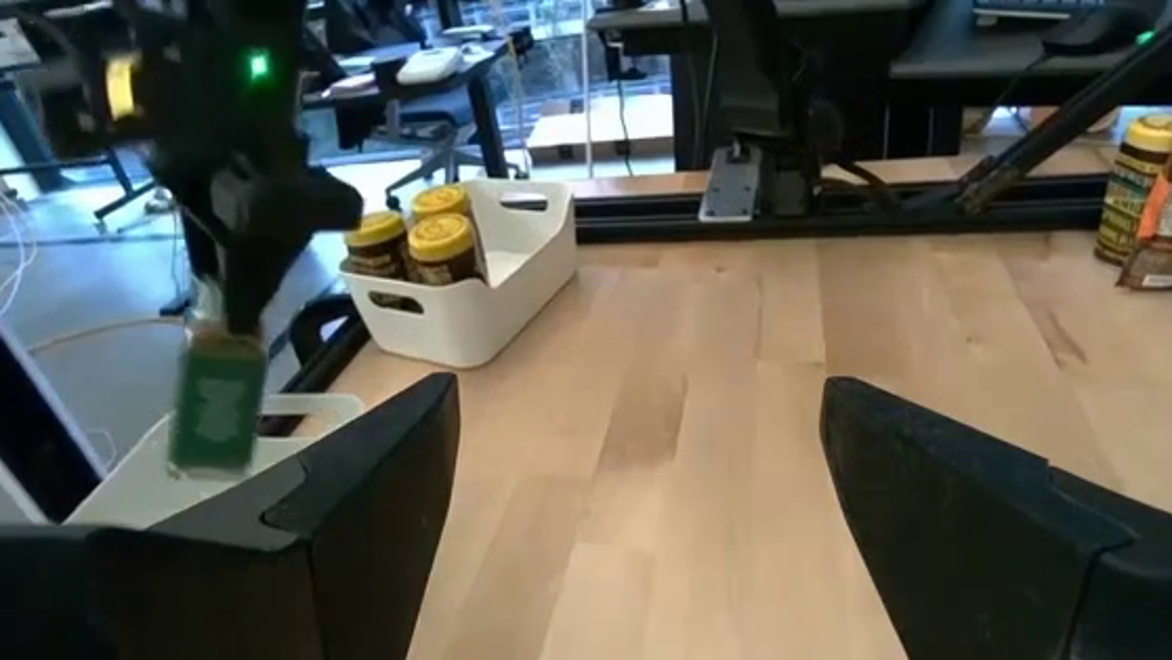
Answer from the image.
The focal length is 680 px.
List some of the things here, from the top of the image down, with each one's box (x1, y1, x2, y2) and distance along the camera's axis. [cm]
1. black computer mouse: [1042, 4, 1155, 57], 72.4 cm
2. black desk: [302, 40, 510, 179], 207.9 cm
3. white plastic basket: [342, 181, 578, 368], 66.8 cm
4. jar with yellow lid: [412, 185, 487, 277], 55.4 cm
5. jar with yellow lid: [410, 212, 483, 286], 50.0 cm
6. white plastic basket: [67, 393, 365, 530], 38.4 cm

